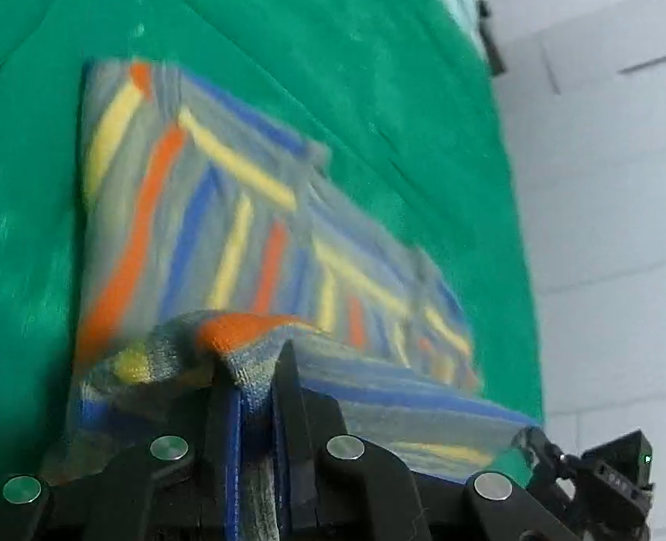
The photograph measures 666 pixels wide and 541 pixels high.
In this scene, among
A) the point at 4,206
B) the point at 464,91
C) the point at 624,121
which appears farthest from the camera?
the point at 624,121

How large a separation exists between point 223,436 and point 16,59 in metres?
0.140

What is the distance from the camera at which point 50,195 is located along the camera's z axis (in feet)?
0.433

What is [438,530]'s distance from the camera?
69mm

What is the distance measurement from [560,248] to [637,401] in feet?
1.995

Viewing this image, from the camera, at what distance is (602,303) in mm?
1412

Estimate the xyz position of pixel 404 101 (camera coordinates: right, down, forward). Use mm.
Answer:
(71, -157, 427)

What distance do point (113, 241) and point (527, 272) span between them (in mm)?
731

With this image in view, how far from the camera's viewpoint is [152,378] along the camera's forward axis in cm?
11.5

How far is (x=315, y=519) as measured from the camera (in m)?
0.068

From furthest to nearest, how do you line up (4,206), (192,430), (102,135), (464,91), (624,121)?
(624,121) → (464,91) → (102,135) → (4,206) → (192,430)

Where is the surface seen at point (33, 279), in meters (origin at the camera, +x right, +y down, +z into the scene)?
(-0.090, 0.004, 0.123)

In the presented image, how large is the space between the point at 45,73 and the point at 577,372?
5.265 ft

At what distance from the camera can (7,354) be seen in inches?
4.42

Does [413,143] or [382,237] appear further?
[413,143]

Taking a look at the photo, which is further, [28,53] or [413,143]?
[413,143]

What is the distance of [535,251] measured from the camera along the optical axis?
1620 millimetres

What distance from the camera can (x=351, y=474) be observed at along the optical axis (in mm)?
75

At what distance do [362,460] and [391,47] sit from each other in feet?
1.464

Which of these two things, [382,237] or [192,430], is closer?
[192,430]

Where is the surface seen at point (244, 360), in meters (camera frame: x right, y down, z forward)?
(-0.019, 0.020, 0.103)

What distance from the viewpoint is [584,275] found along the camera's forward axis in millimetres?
1481

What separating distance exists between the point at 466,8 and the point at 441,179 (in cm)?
88.2
